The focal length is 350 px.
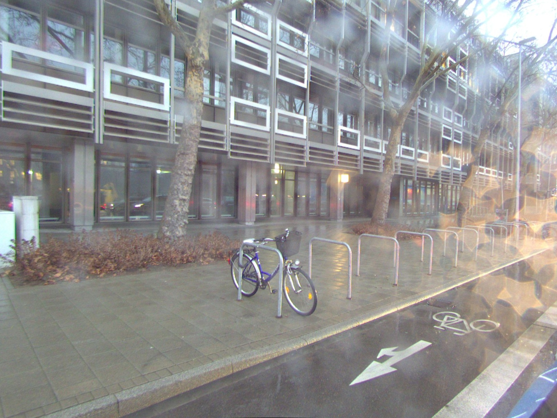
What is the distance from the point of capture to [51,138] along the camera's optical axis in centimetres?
1212

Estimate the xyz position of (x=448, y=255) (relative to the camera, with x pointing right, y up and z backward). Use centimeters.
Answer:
(499, -131, -1026)

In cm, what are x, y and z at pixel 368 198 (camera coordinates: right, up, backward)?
(750, 87, -2904)

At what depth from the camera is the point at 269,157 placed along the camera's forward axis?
15926 millimetres

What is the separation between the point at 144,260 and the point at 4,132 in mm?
8070

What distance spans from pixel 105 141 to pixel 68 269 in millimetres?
7743

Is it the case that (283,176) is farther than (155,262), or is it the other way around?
(283,176)

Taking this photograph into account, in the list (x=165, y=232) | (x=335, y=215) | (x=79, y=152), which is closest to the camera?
(x=165, y=232)

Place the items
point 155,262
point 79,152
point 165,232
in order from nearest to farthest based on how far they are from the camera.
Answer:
point 155,262 → point 165,232 → point 79,152

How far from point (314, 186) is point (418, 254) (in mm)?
19085

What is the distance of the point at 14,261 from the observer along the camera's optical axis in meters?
5.85

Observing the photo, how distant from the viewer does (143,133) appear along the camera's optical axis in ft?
42.2

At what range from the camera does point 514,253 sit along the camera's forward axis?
10990 millimetres

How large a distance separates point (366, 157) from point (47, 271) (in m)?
19.3

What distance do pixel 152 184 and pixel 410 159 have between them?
20.4 meters

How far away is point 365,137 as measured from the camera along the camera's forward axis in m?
25.3

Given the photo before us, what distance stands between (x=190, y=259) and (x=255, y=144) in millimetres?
10022

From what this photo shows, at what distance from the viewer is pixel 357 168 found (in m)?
22.8

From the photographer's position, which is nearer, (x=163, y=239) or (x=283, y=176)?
(x=163, y=239)

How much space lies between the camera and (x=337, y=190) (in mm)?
22109

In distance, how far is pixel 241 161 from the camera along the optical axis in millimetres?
17131

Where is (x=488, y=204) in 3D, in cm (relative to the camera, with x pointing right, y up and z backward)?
(2575, 57, -4289)

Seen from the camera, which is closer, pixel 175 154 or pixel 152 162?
pixel 175 154
